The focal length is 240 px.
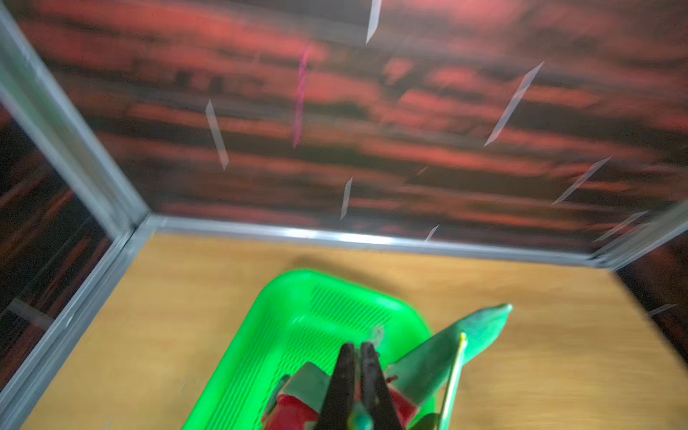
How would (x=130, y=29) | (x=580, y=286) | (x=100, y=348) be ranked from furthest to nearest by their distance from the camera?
(x=580, y=286)
(x=100, y=348)
(x=130, y=29)

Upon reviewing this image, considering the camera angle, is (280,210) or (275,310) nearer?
(275,310)

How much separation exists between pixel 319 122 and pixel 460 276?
0.434 m

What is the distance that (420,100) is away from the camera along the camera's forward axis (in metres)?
0.341

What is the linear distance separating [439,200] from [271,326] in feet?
1.247

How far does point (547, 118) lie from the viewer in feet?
1.220

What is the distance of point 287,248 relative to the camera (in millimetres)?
527

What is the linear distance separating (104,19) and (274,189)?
278mm

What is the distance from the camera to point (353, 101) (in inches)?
13.35

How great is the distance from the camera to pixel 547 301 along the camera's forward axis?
537 mm

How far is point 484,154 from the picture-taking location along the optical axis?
416 mm

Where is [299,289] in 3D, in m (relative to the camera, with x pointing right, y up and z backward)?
(-0.080, -0.105, -0.373)

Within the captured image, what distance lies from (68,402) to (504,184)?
75.8cm

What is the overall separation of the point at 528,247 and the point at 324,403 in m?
0.747

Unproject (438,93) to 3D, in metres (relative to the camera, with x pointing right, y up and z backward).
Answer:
(0.119, 0.161, -0.334)

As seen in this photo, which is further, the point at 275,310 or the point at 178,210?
the point at 178,210

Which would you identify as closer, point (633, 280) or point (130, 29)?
point (130, 29)

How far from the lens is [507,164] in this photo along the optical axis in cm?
43.4

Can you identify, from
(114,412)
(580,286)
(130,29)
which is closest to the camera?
(130,29)

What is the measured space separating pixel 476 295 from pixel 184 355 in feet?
1.807

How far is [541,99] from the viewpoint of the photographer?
34.9cm

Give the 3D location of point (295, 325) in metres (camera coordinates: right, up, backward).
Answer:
(-0.095, -0.172, -0.410)

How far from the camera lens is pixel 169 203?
1.571 ft
